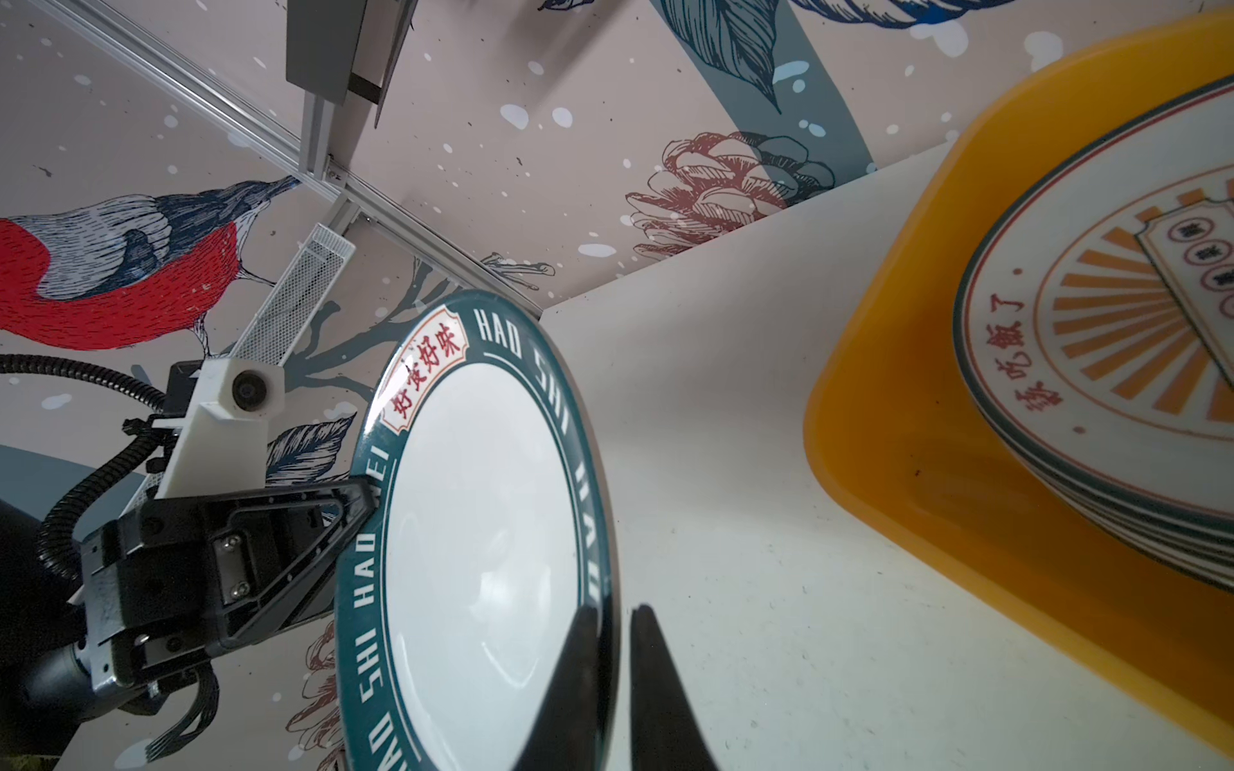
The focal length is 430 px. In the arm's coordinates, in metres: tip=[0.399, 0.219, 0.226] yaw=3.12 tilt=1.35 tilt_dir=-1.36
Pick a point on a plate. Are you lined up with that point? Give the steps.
Plate: at (482, 552)
Spot straight below the gripper: (937, 734)
Error right in the picture ≈ -0.075 m
Error up in the picture ≈ 0.041 m
Picture right, in the arm's axes = (cos(yaw), sin(yaw)) = (cos(3.12), sin(3.12)) = (-1.000, 0.022)
Picture up, in the arm's axes = (-sin(yaw), cos(yaw)) = (-0.022, -1.000)
Move = error right × picture right + error up × picture up = -0.075 × (-1.000, 0.022) + 0.041 × (-0.022, -1.000) = (0.074, -0.043) m
Target = tip + move = (0.399, 0.219) + (0.074, -0.043) = (0.473, 0.176) m
Length of the move = √(0.074² + (-0.043)²) = 0.086 m
Lined up (within 0.02 m)? 0.086 ≥ 0.02, so no
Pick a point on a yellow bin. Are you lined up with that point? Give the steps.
Yellow bin: at (910, 459)
Spot straight below the gripper: (937, 734)
Error right in the picture ≈ 0.046 m, ignoring height (the point only appears left of the landing spot because of the viewpoint)
Error up in the picture ≈ 0.116 m
Picture right, in the arm's axes = (cos(yaw), sin(yaw)) = (cos(3.12), sin(3.12)) = (-1.000, 0.022)
Picture up, in the arm's axes = (-sin(yaw), cos(yaw)) = (-0.022, -1.000)
Move = error right × picture right + error up × picture up = 0.046 × (-1.000, 0.022) + 0.116 × (-0.022, -1.000) = (-0.049, -0.115) m
Target = tip + move = (0.399, 0.219) + (-0.049, -0.115) = (0.350, 0.104) m
Length of the move = √((-0.049)² + (-0.115)²) = 0.125 m
Lined up (within 0.02 m)? 0.125 ≥ 0.02, so no
